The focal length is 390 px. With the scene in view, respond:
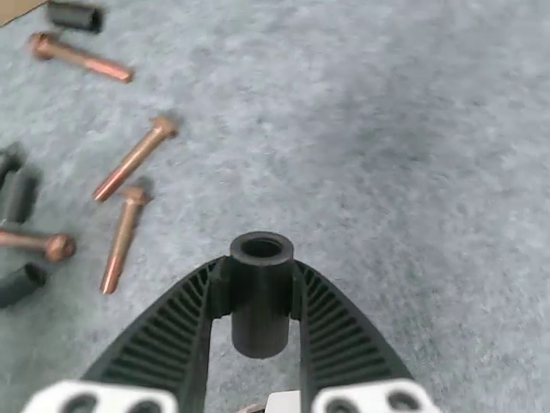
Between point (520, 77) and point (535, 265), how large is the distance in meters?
0.126

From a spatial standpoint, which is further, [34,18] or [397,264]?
[34,18]

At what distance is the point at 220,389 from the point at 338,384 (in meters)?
0.206

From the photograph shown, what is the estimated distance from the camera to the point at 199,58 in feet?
0.916

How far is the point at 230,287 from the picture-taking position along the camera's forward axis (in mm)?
122

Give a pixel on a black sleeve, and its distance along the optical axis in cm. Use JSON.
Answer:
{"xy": [260, 323], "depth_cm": 12.4}

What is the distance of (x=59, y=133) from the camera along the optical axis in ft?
0.925

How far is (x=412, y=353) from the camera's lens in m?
0.254

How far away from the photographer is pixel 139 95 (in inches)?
11.03

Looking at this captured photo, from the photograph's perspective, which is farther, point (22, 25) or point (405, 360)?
point (22, 25)

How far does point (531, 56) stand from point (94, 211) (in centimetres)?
32.1

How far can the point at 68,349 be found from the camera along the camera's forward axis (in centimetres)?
26.9

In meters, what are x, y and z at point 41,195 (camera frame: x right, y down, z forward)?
(-0.173, -0.008, 0.279)

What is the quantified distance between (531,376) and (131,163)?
0.299m

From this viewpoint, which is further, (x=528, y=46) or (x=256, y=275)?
(x=528, y=46)

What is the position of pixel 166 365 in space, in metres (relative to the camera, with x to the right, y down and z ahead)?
(-0.025, 0.034, 0.084)

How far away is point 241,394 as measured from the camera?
259 mm

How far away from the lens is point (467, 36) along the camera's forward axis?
267 millimetres
